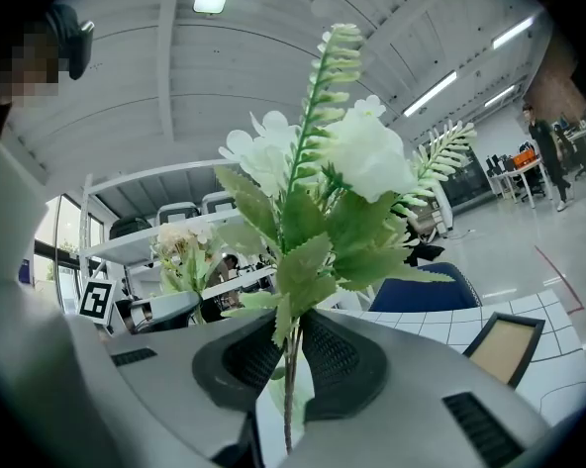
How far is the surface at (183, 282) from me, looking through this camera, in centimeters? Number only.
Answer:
20.4
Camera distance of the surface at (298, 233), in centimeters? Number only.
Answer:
9.6
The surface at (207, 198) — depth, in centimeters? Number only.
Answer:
101.1
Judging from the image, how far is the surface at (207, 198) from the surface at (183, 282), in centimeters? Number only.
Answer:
99.1
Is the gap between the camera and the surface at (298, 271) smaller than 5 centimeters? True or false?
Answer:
false
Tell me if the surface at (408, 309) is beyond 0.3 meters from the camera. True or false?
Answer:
true
